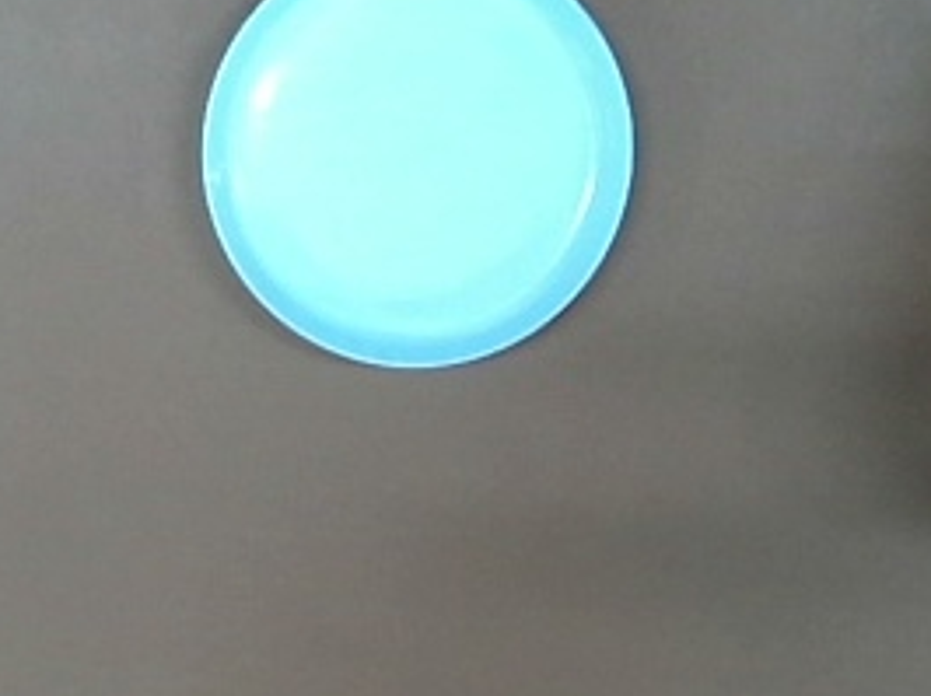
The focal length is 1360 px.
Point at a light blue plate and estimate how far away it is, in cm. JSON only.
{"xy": [418, 120], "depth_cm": 59.3}
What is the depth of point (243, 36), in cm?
58.1
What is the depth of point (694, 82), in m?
0.60
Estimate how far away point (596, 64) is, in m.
0.58
